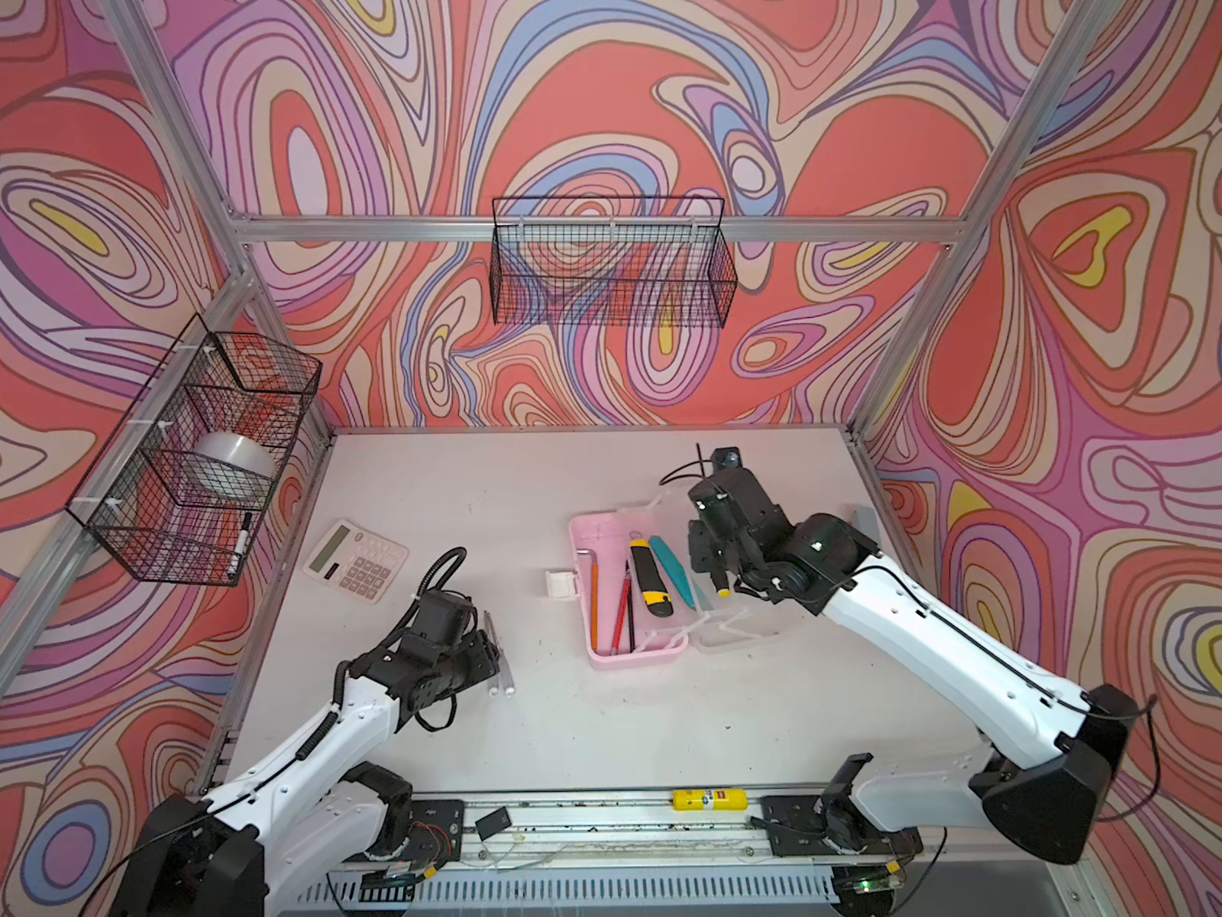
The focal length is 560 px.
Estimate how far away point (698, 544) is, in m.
0.675
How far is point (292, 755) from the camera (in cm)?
48.2
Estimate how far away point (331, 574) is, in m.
0.977
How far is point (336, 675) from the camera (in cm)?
56.9
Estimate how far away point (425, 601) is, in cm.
67.2
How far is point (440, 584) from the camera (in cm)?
77.0
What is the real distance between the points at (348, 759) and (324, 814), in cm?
10.2
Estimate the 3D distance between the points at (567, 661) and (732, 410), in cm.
67.8
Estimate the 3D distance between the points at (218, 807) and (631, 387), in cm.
98.8
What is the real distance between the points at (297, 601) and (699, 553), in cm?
70.6
